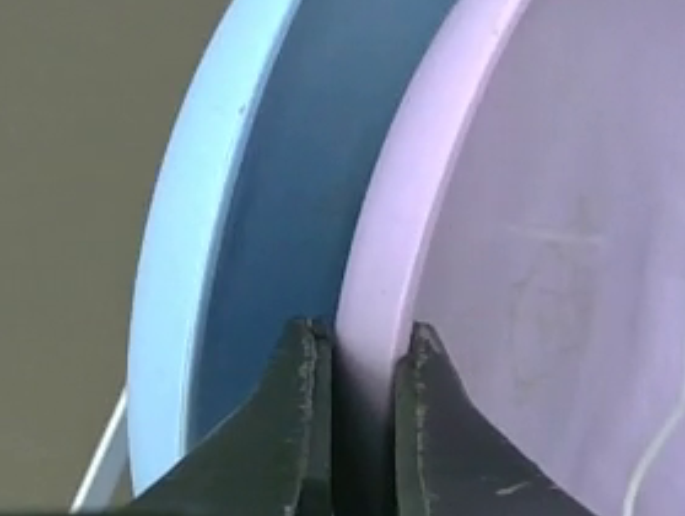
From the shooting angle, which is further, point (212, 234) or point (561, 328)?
point (561, 328)

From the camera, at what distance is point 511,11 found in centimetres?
12.1

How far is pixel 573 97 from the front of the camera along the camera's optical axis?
0.546 ft

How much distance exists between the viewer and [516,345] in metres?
0.166

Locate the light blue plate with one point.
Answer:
(241,197)

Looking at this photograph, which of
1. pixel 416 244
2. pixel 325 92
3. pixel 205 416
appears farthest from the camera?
pixel 325 92

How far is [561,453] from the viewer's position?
177 millimetres

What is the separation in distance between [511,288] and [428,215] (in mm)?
50

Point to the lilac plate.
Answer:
(597, 222)

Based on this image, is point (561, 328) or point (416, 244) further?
point (561, 328)

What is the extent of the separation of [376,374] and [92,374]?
0.920 feet

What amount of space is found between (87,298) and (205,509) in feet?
1.077

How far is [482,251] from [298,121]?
0.122ft

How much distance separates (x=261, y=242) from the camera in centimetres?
15.2

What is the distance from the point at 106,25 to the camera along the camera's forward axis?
0.450m

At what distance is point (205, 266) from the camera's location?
13.2cm

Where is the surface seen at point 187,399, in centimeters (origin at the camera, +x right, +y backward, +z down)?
(-2.1, -13.3, 1.9)

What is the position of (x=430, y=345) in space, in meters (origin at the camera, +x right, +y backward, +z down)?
(0.012, -0.131, 0.012)

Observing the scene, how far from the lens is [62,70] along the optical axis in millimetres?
450
